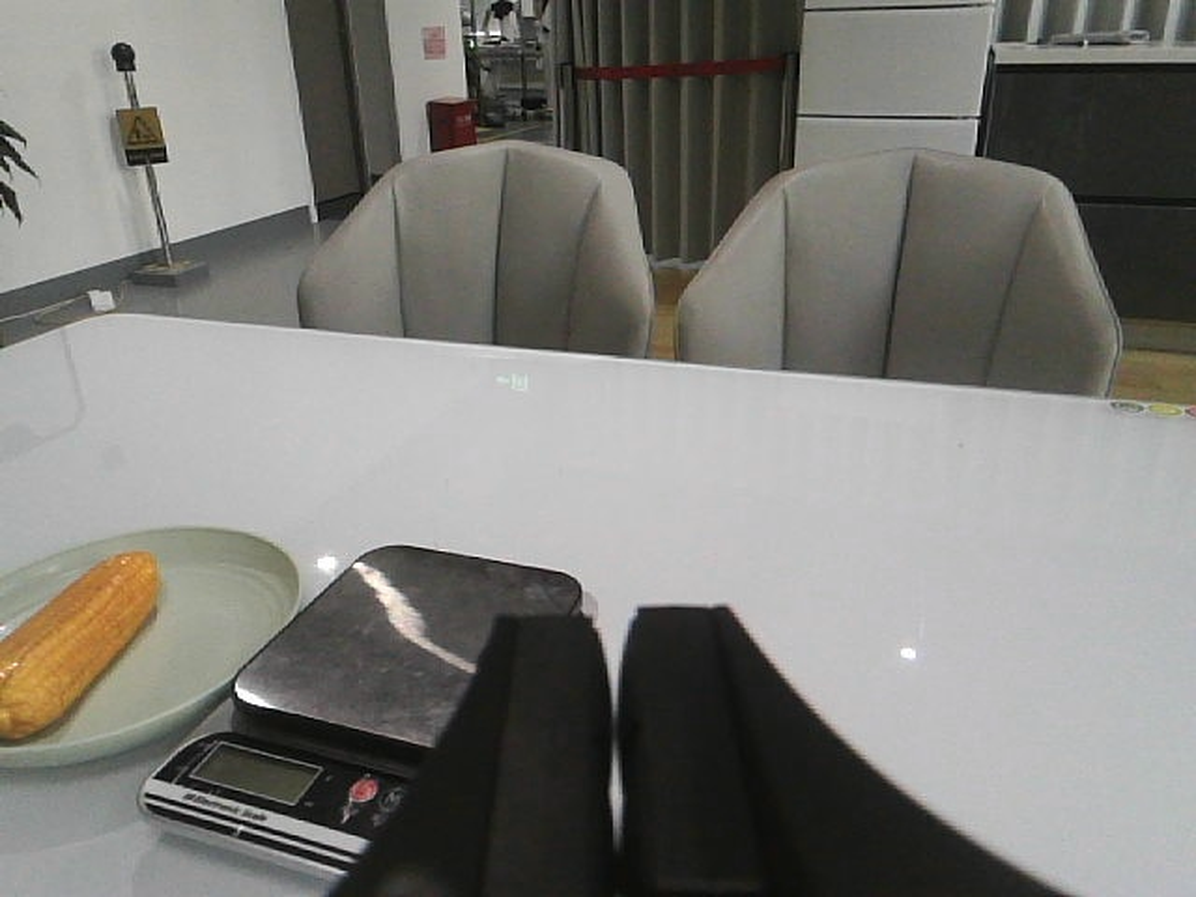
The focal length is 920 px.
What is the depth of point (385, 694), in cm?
42.0
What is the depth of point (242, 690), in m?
0.424
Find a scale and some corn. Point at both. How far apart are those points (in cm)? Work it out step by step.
Scale: at (350, 692), depth: about 42.2 cm
Corn: at (68, 643), depth: about 45.7 cm
Gap across the image: about 14.8 cm
Depth gap = 45.7 - 42.2 = 3.5 cm
Total distance = sqrt(gap across the image^2 + depth gap^2) = sqrt(14.8^2 + 3.5^2) = 15.2 cm
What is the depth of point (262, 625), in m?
0.518
